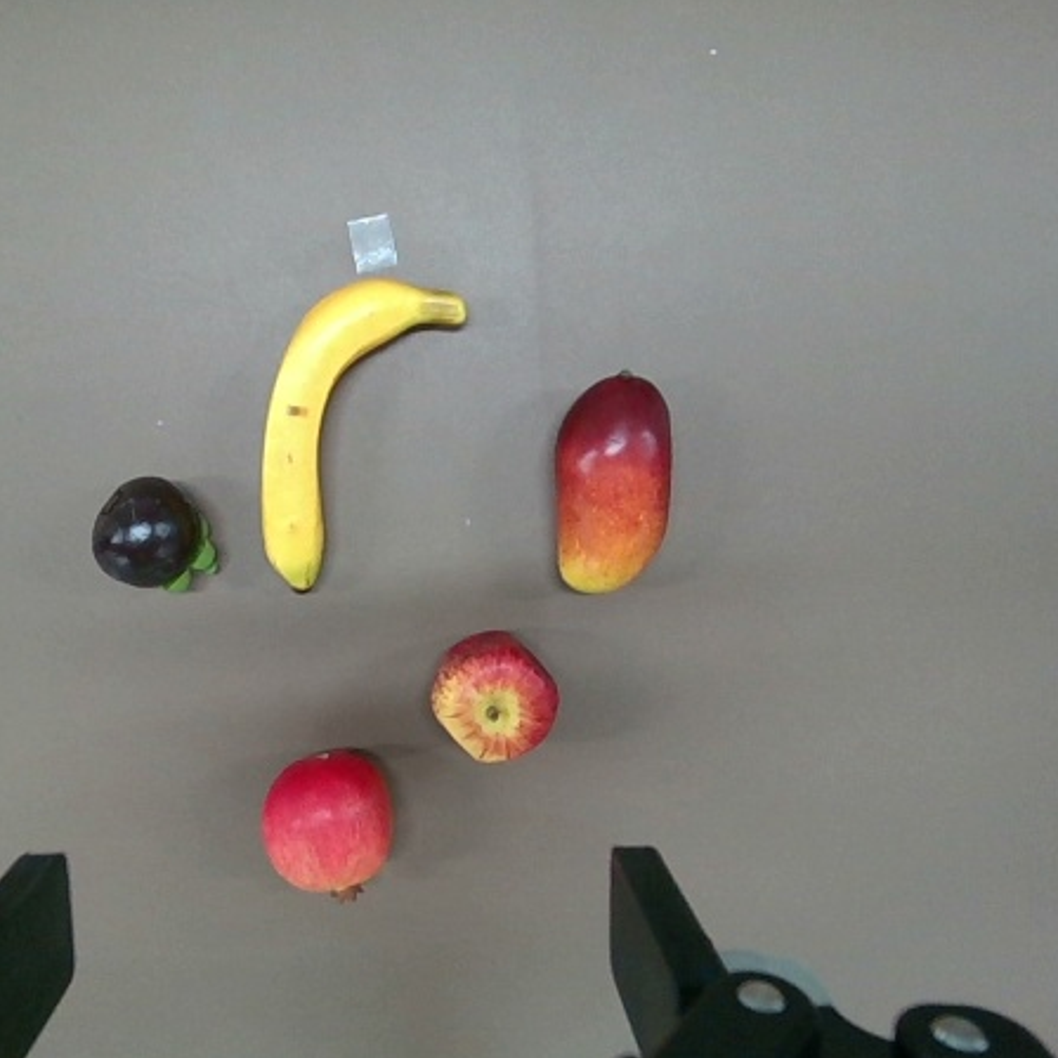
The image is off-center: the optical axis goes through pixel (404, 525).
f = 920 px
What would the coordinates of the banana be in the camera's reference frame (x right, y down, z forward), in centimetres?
[-2.0, -11.6, 50.1]

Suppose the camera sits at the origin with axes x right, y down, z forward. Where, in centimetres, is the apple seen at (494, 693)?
[4.9, 9.2, 50.1]

